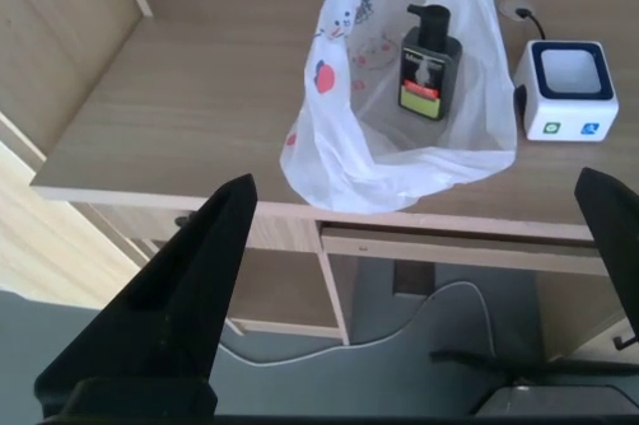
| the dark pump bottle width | 63 mm |
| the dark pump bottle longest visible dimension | 130 mm |
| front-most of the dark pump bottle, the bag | The bag |
